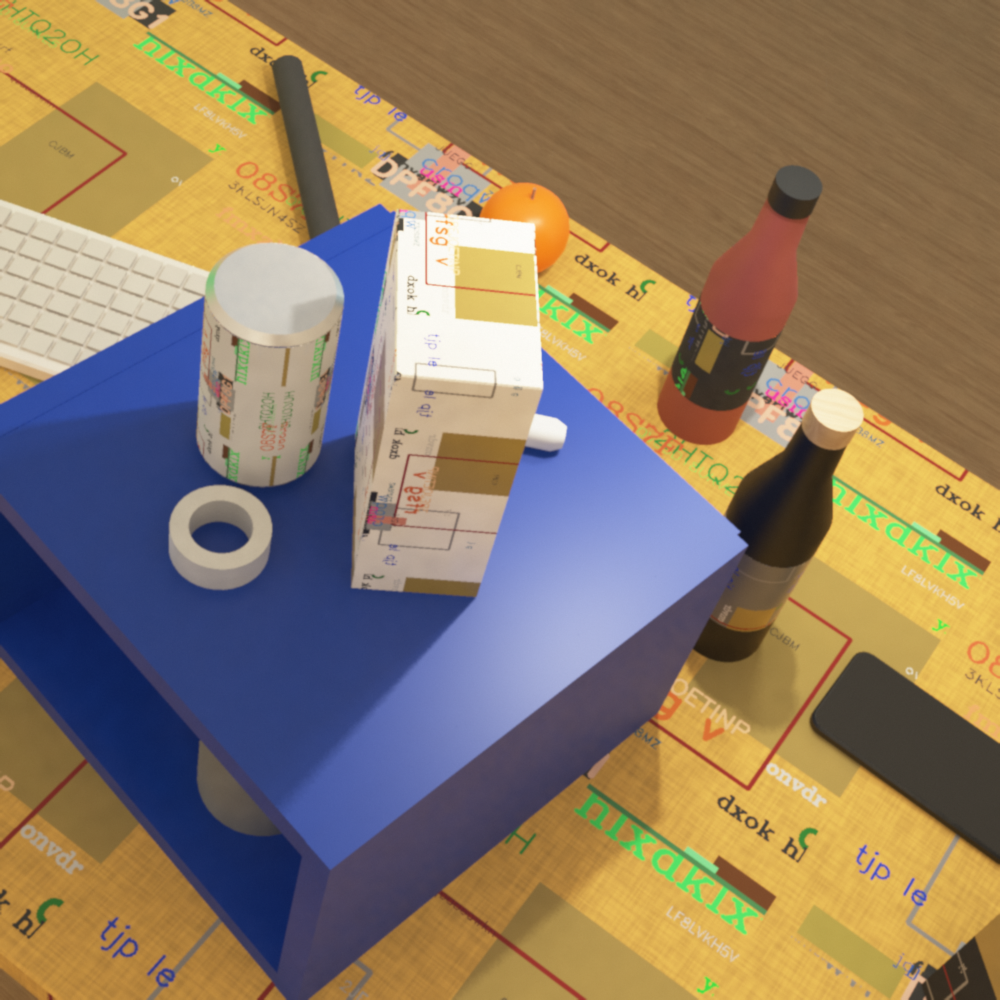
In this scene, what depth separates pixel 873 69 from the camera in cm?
282.2

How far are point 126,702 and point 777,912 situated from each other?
1.333ft

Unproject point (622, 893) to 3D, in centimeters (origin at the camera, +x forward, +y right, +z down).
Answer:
(100.7, 7.2, 23.3)

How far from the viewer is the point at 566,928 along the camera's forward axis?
98.8cm

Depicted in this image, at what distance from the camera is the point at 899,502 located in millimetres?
1219

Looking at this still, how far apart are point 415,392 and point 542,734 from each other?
0.236m

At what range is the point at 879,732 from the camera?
109.4cm

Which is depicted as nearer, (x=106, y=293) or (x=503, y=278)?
(x=503, y=278)

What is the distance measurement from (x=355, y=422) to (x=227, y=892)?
27.1 cm

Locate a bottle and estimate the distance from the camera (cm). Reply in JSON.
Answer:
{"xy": [739, 316], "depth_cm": 110.7}

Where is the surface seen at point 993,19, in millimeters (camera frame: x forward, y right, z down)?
(2963, 859, -836)

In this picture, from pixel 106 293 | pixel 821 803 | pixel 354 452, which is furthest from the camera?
pixel 106 293

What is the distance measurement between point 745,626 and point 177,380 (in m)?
0.392

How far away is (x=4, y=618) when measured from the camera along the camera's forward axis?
1015 millimetres

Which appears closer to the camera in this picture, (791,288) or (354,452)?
(354,452)

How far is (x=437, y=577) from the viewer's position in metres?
0.859

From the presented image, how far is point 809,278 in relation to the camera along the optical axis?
251.0cm

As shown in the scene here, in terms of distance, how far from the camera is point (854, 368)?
2.421m
